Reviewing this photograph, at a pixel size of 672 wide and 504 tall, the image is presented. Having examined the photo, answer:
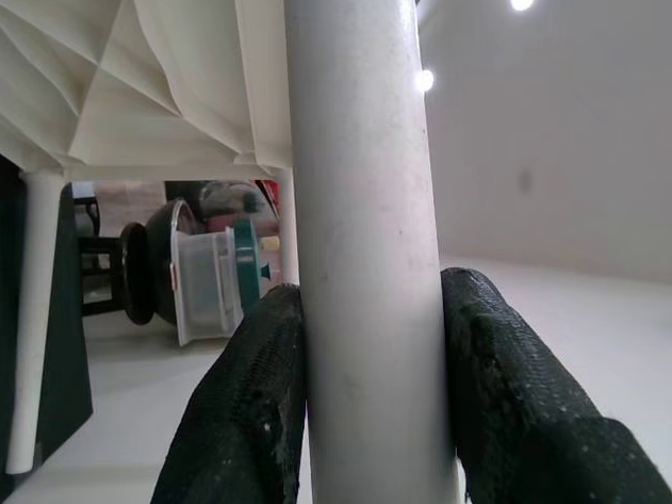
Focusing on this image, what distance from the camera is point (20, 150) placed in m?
0.491

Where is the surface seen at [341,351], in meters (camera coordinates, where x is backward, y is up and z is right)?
(-0.079, -0.018, 0.001)

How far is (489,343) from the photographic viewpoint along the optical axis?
67mm

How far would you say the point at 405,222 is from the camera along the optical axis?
79mm

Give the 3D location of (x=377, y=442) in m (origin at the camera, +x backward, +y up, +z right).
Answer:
(-0.076, -0.034, 0.007)

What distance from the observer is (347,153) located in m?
0.080

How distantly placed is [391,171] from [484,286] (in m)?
0.028

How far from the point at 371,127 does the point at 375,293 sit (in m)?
0.030

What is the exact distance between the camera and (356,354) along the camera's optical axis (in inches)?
3.06

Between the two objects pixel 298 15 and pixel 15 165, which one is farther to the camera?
pixel 15 165

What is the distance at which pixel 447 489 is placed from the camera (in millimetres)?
76

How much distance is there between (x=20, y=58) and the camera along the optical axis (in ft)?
1.082

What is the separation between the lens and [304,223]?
8.4 cm

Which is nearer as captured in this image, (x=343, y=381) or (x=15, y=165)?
(x=343, y=381)

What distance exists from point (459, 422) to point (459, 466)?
1.0 cm

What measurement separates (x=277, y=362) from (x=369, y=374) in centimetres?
1.7

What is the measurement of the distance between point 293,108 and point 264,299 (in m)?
0.039

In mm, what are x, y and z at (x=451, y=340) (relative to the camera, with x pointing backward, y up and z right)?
(-79, -16, 21)

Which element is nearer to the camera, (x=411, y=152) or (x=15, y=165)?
(x=411, y=152)

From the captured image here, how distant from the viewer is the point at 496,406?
0.063 meters

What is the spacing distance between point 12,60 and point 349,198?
1.261 ft
